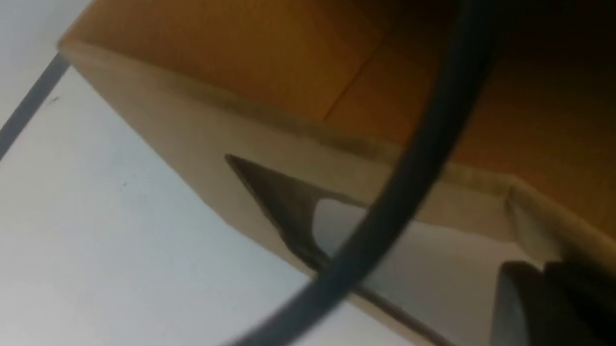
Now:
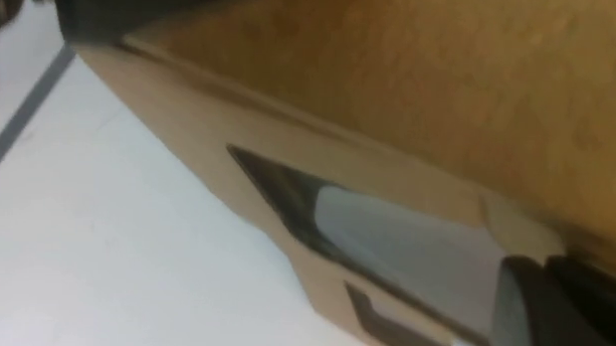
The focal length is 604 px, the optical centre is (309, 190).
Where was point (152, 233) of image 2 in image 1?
[185, 191]
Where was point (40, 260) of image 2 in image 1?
[70, 219]
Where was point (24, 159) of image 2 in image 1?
[49, 125]
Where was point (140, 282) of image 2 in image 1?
[175, 237]
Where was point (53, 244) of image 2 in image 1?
[83, 204]
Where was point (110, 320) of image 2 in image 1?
[145, 274]
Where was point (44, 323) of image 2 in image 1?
[76, 279]
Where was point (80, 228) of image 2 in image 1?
[111, 188]
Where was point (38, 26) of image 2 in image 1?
[60, 0]
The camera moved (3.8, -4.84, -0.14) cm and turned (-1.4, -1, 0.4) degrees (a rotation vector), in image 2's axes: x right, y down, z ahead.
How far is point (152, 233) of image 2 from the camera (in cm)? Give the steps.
Same point in image 1: (185, 191)
Lens distortion: small
Corrected for the turn = (185, 191) rotated by (1.4, 1, -0.4) degrees = (196, 177)
Disparity in y = 177 − 233 = -56 px
Pixels from centre = 177 − 190 = -13 px
Depth = (focal length × move down − pixels from centre × move ahead) ÷ disparity = (604 × (-4.84) − (-13) × (-0.14)) ÷ (-56) = (-2923.36 − 1.82) ÷ (-56) = -2925.18 ÷ (-56) = 52.2 cm
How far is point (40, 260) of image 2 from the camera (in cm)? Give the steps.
Same point in image 1: (70, 219)
Lens distortion: small
Corrected for the turn = (70, 219) rotated by (1.4, 1, -0.4) degrees = (82, 206)
Disparity in y = 206 − 260 = -54 px
Pixels from centre = 206 − 190 = 16 px
Depth = (focal length × move down − pixels from centre × move ahead) ÷ disparity = (604 × (-4.84) − 16 × (-0.14)) ÷ (-54) = (-2923.36 − (-2.24)) ÷ (-54) = -2921.12 ÷ (-54) = 54.1 cm
